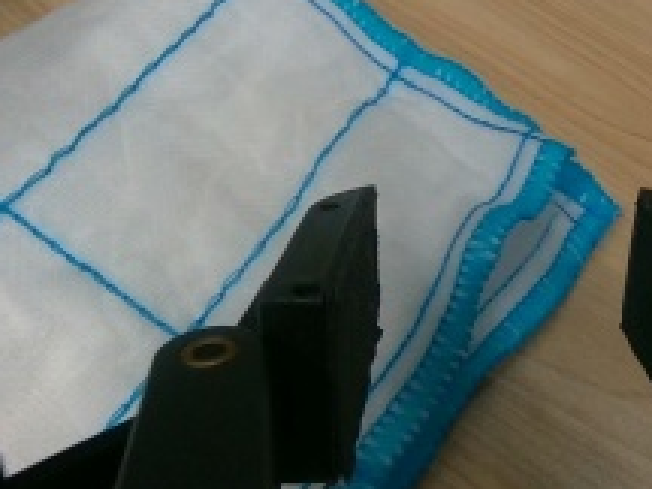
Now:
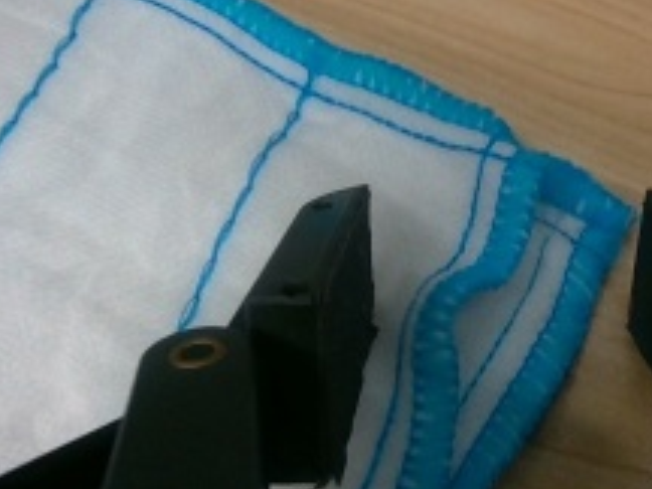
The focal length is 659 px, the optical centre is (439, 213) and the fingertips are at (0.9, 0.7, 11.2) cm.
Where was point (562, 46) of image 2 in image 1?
[585, 88]
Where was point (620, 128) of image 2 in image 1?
[617, 154]
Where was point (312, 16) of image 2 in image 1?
[405, 26]
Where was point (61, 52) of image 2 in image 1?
[218, 5]
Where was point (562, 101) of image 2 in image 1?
[580, 125]
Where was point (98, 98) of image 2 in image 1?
[239, 45]
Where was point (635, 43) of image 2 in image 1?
[637, 98]
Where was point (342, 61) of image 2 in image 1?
[426, 60]
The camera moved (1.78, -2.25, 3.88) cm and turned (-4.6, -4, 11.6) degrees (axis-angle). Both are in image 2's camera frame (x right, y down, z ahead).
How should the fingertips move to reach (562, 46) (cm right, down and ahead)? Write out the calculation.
Same point in image 1: (585, 88)
Lens distortion: small
With the camera's turn undone = (585, 88) rotated by (4.6, 4, -11.6) degrees = (602, -3)
Shift in y = -3 - 46 = -49 px
Pixels from centre = -3 - 213 = -216 px
Depth = (focal length * move down - pixels from centre * move ahead) / shift = (659 * (-2.25) - (-216) * 3.88) / (-49) = (-1482.75 - (-838.08)) / (-49) = -644.67 / (-49) = 13.2 cm
Right of the camera = (x - centre x) * depth / focal length = (562 - 439) * 13.2 / 659 = 2.5 cm
Down from the camera = (y - centre y) * depth / focal length = (46 - 213) * 13.2 / 659 = -3.3 cm
From the fingertips = (right, down, depth) - fingertips = (2.5, -3.3, 13.2) - (0.9, 0.7, 11.2) = (1.6, -4.0, 2.0) cm
Would the fingertips close on that exact spot? no
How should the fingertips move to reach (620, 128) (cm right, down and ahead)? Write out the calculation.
Same point in image 1: (617, 154)
Lens distortion: small
With the camera's turn undone = (617, 154) rotated by (4.6, 4, -11.6) degrees = (648, 58)
Shift in y = 58 - 128 = -70 px
Pixels from centre = 58 - 213 = -155 px
Depth = (focal length * move down - pixels from centre * move ahead) / shift = (659 * (-2.25) - (-155) * 3.88) / (-70) = (-1482.75 - (-601.4)) / (-70) = -881.35 / (-70) = 12.6 cm
Right of the camera = (x - centre x) * depth / focal length = (620 - 439) * 12.6 / 659 = 3.5 cm
Down from the camera = (y - centre y) * depth / focal length = (128 - 213) * 12.6 / 659 = -1.6 cm
From the fingertips = (right, down, depth) - fingertips = (3.5, -1.6, 12.6) - (0.9, 0.7, 11.2) = (2.6, -2.3, 1.4) cm
Would the fingertips close on that exact spot? no
